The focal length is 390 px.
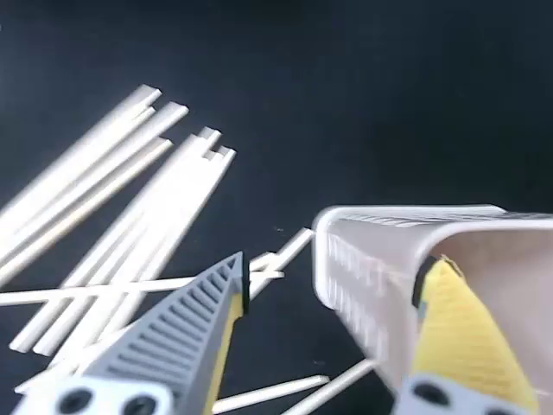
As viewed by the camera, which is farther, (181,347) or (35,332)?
(35,332)

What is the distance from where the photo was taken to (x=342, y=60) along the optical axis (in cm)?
24.3

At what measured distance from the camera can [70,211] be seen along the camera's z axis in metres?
0.247

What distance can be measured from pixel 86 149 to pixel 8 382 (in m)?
0.166

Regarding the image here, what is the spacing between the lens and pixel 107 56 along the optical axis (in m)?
0.234

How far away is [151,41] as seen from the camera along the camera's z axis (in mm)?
233

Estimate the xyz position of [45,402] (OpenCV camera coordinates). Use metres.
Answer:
(-0.042, 0.035, 0.071)

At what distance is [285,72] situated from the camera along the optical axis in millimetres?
242

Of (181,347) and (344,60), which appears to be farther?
(344,60)

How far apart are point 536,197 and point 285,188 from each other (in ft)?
0.568

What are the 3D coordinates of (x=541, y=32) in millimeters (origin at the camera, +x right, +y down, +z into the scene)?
(166, -111, 242)

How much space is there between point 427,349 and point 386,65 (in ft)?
0.655

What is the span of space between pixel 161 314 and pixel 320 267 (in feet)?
0.592

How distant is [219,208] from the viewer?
0.252 m

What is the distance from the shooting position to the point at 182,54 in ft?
0.775

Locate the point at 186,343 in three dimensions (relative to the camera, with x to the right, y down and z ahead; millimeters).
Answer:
(-21, 31, 92)

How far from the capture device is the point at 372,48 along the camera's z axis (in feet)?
0.795

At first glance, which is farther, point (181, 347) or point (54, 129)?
point (54, 129)

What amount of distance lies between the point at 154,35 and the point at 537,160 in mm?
260

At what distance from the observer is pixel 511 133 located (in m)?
0.257

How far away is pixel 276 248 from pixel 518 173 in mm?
172
